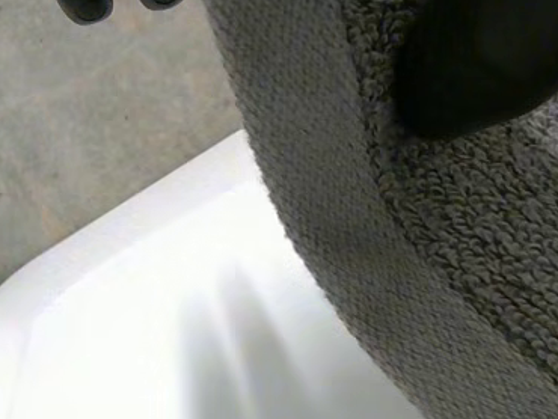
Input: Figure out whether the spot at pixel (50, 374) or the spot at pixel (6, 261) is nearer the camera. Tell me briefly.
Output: The spot at pixel (50, 374), by the look of it.
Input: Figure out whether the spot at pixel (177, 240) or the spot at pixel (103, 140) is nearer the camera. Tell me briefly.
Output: The spot at pixel (177, 240), by the look of it.
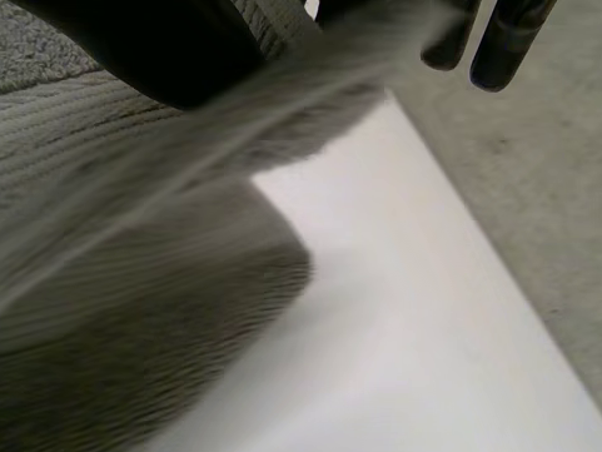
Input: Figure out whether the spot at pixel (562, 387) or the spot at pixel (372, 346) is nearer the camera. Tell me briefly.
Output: The spot at pixel (372, 346), by the look of it.
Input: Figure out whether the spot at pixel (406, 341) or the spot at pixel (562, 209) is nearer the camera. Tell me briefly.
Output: The spot at pixel (406, 341), by the look of it.
